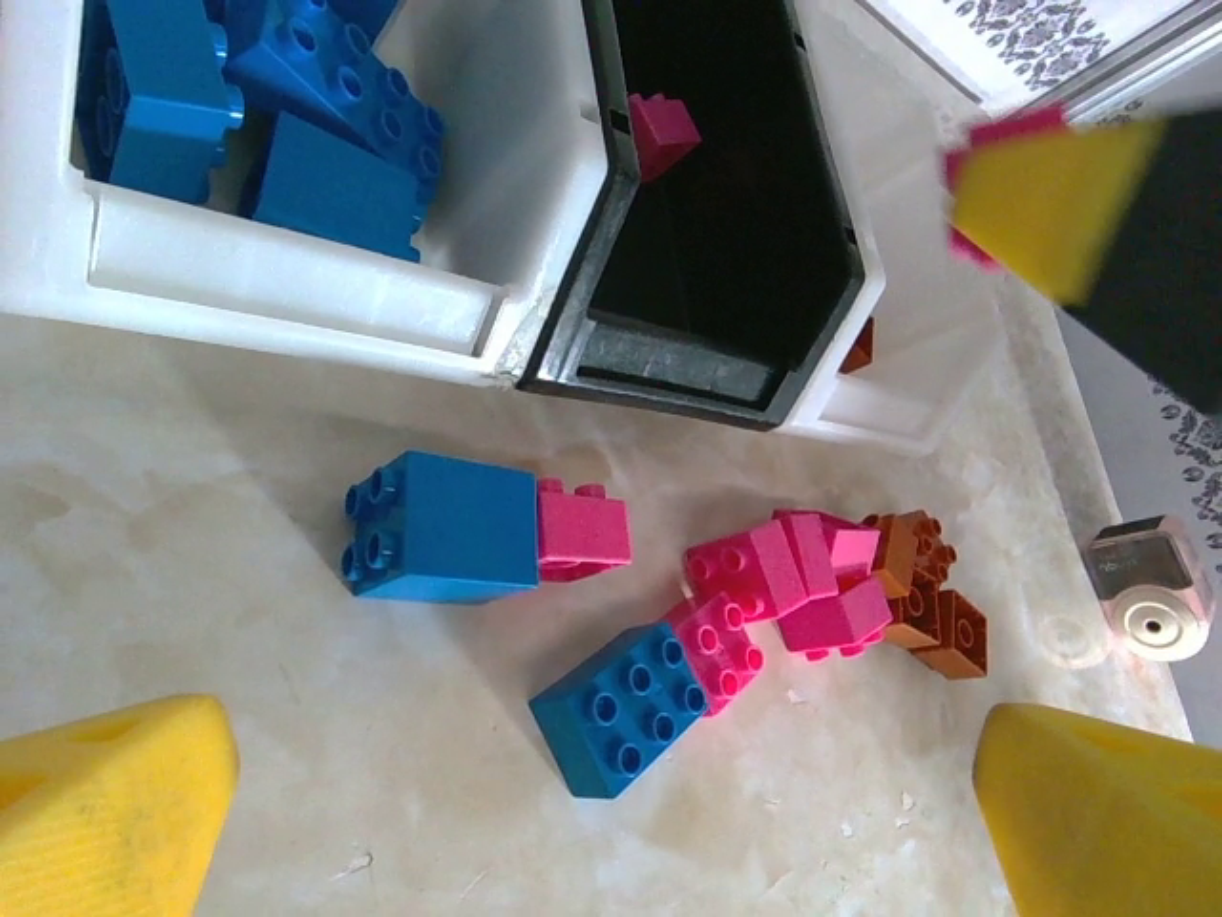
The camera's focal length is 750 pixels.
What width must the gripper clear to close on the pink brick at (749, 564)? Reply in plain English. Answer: About 0.037 m.
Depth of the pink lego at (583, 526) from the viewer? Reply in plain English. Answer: 0.213 m or so.
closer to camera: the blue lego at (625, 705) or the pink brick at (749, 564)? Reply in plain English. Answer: It's the blue lego.
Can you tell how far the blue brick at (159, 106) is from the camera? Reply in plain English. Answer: The camera is 0.154 m from the blue brick at (159, 106).
